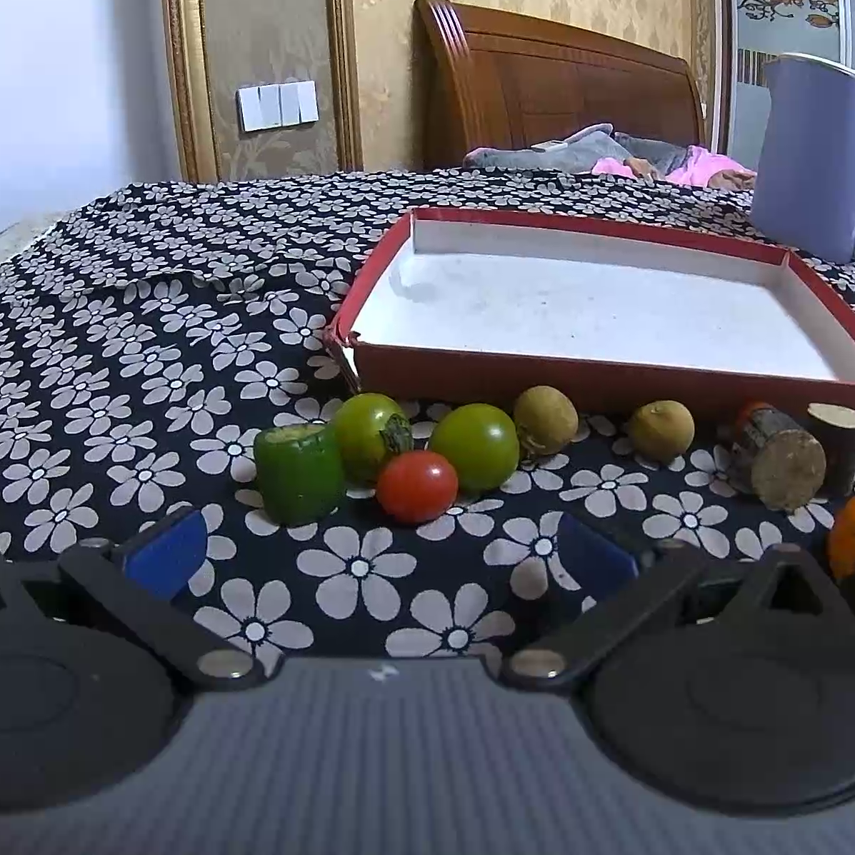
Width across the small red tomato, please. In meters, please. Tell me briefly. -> 0.027 meters, roughly.
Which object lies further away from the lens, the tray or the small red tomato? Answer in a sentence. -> The tray is further away.
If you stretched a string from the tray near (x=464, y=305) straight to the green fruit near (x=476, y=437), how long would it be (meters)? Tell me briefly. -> Approximately 0.149 meters.
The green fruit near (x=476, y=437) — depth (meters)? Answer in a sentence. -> Its depth is about 0.189 meters.
